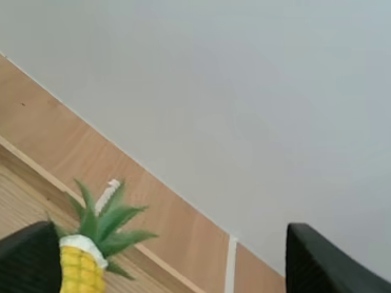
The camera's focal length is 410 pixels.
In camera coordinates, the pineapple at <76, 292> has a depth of two hundred thirty-four millimetres.
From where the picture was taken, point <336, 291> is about seventy-seven millimetres away.
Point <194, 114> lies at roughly four hundred seventy-three millimetres from the camera.
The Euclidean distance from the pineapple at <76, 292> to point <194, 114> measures two hundred seventy-five millimetres.
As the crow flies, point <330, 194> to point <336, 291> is four hundred forty-one millimetres.
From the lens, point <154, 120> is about four hundred eighty-three millimetres away.
